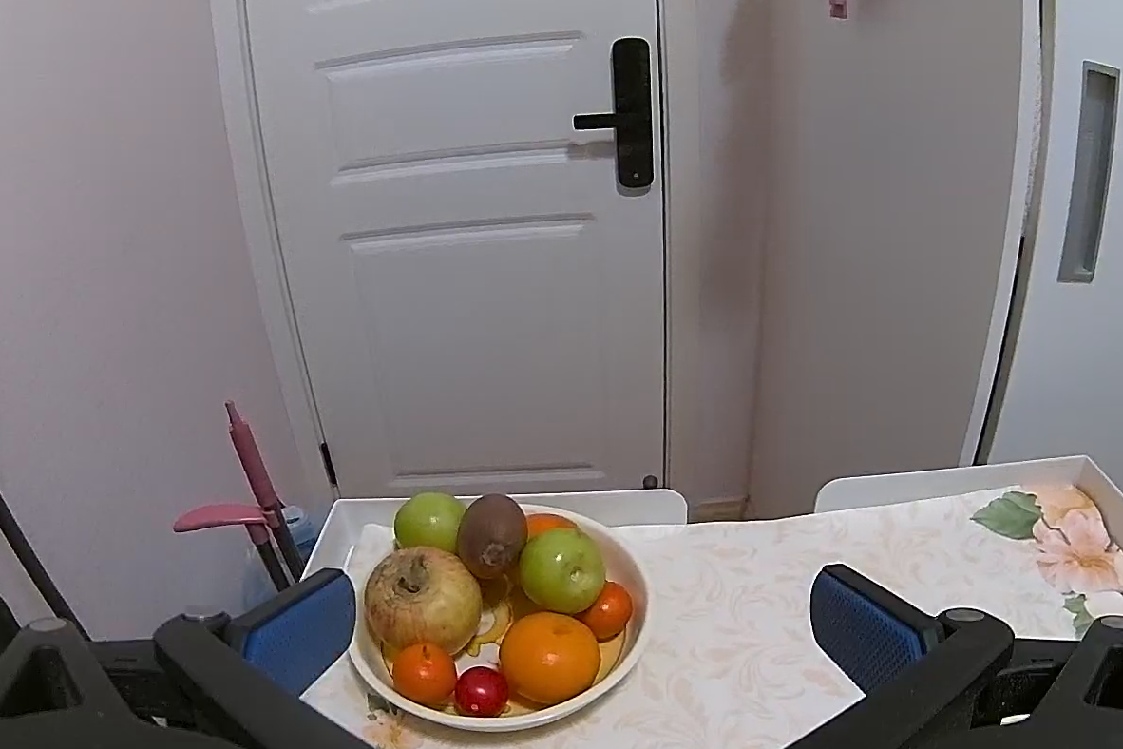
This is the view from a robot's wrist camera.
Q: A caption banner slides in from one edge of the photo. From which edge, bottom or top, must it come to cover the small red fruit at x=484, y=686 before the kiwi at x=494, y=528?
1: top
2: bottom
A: 2
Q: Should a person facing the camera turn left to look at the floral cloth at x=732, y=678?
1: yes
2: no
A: 1
